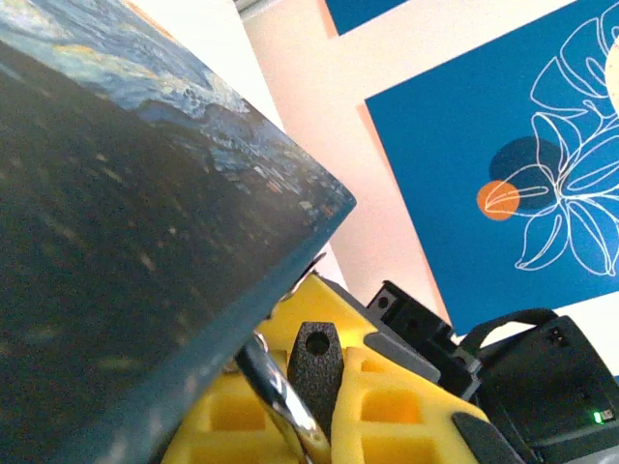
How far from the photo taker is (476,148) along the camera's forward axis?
1.923 ft

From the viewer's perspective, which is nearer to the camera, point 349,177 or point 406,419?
point 406,419

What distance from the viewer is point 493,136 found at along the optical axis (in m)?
0.579

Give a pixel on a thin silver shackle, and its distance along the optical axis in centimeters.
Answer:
[279, 391], 5.7 centimeters

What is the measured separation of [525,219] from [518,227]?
15 mm

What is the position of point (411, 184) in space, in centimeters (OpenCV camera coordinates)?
(16.3, -7.4, 61.4)

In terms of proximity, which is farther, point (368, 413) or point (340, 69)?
point (340, 69)

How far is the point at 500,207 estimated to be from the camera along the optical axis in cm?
58.8

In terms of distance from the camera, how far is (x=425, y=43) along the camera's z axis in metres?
0.586

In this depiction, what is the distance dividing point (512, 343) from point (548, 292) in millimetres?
460

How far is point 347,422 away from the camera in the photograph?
0.061m

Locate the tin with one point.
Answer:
(126, 242)

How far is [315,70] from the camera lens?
0.628 m

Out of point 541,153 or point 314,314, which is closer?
point 314,314

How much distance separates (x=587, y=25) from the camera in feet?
1.758

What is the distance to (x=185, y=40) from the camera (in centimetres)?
36.1

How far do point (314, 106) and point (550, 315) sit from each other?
51.0 cm

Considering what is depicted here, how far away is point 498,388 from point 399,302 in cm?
7.5

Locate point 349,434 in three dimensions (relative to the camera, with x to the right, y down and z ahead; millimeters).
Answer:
(6, 31, 57)
